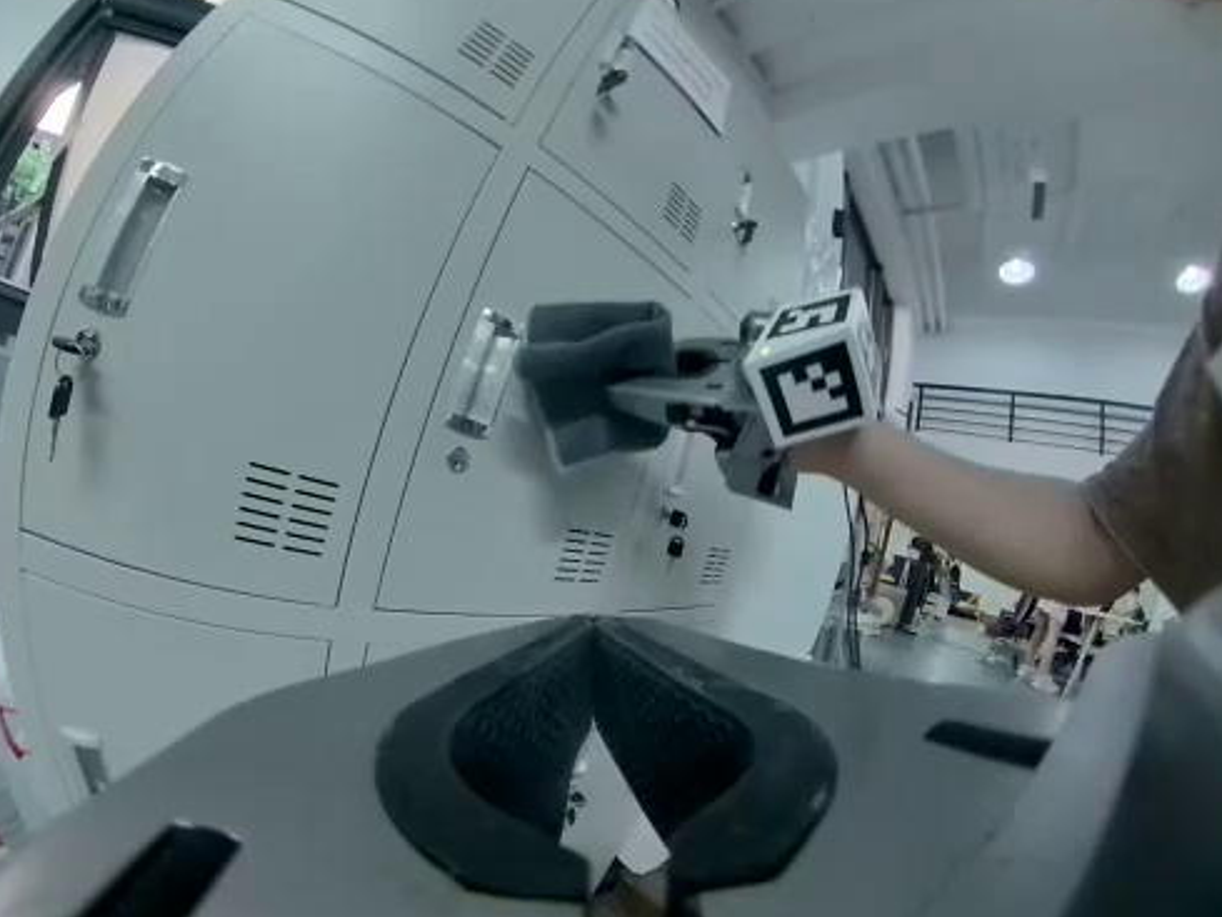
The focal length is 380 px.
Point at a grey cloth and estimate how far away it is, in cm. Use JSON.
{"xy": [578, 351], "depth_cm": 27.4}
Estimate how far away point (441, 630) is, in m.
0.317
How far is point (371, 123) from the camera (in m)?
0.224
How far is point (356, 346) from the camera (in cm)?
25.2
